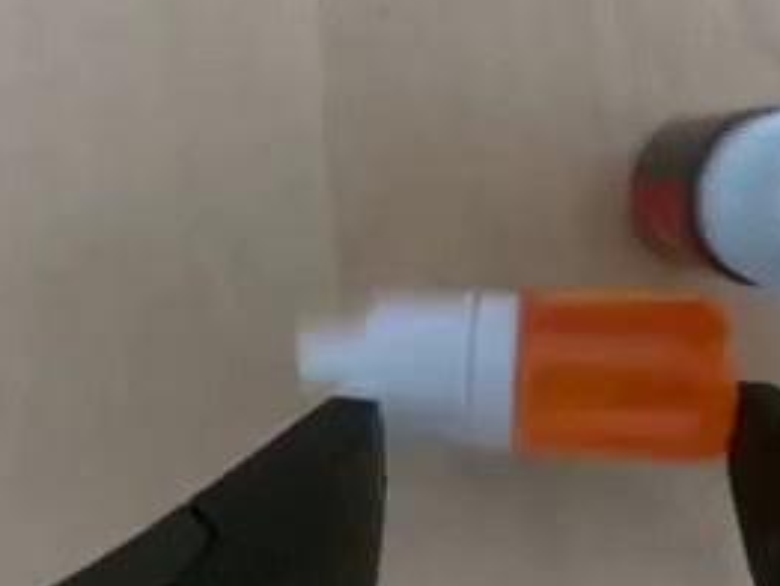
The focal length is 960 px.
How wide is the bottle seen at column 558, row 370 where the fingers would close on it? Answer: about 16mm
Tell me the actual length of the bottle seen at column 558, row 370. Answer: about 47mm
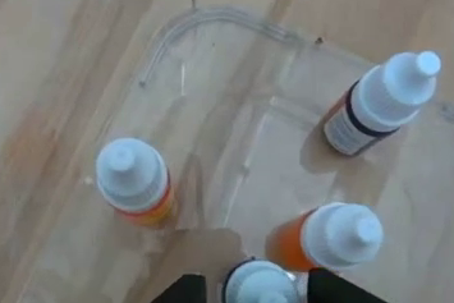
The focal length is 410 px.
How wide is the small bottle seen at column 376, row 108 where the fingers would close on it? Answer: about 17mm
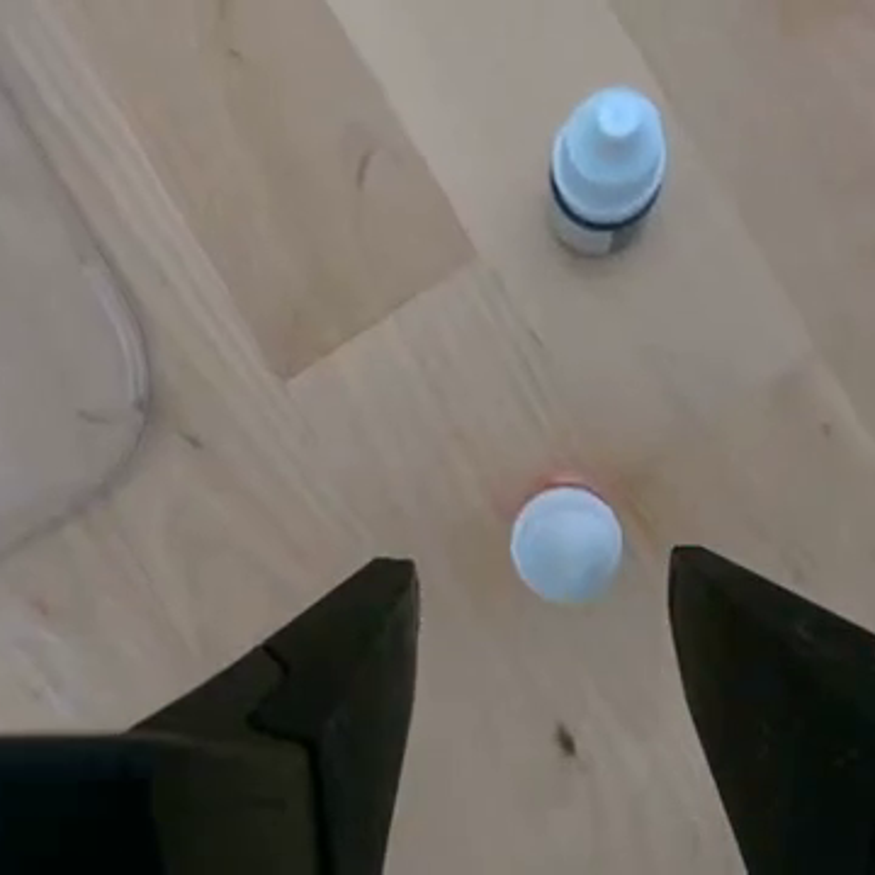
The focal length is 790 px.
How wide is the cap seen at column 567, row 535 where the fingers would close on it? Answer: about 16mm
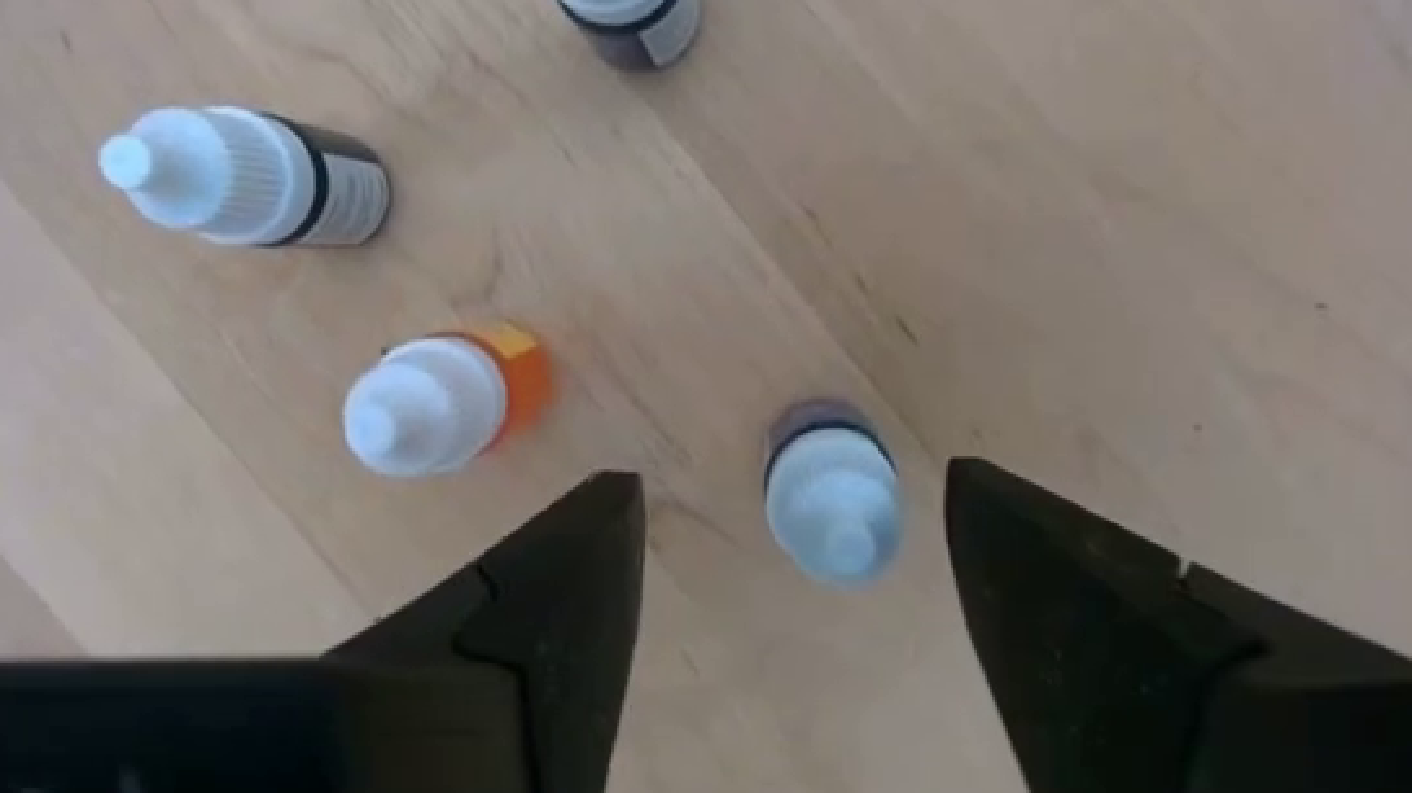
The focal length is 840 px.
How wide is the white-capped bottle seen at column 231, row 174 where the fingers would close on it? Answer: about 17mm
